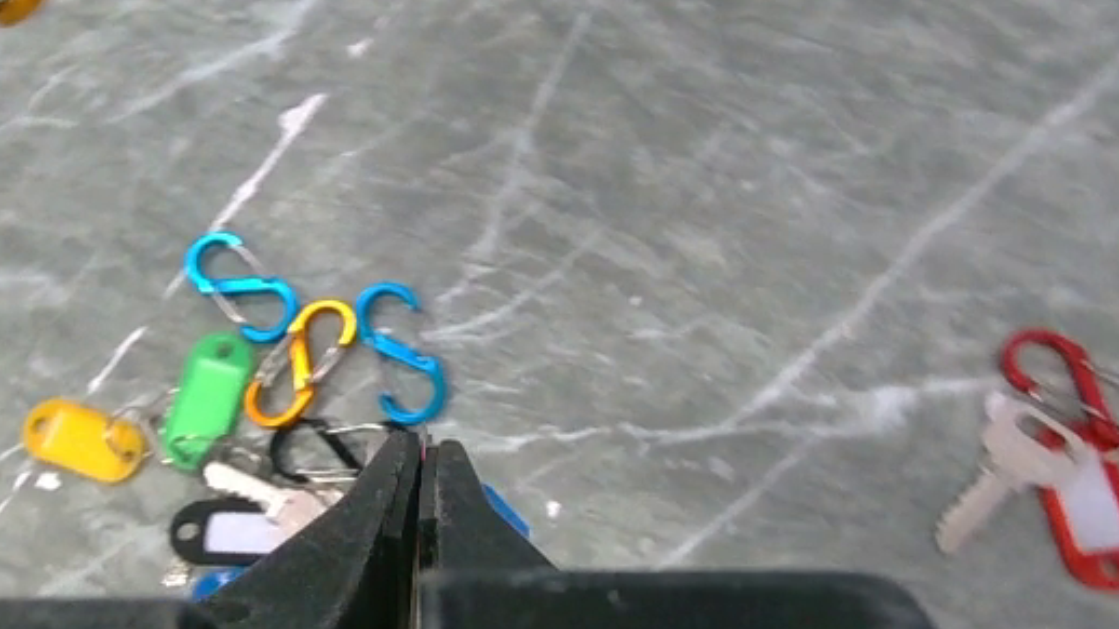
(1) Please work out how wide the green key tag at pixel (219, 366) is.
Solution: Around 23 millimeters
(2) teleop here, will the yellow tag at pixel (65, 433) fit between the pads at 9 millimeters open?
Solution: No
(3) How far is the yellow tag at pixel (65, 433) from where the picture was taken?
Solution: Around 300 millimeters
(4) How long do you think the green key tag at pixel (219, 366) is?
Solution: Around 50 millimeters
